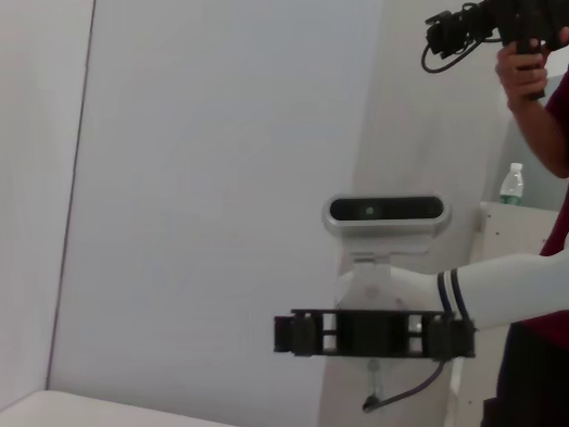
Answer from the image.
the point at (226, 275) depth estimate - 94.5 cm
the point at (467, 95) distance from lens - 196.0 cm
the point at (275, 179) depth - 94.0 cm
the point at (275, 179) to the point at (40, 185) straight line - 31.5 cm
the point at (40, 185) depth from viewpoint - 84.7 cm
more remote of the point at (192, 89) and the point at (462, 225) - the point at (462, 225)
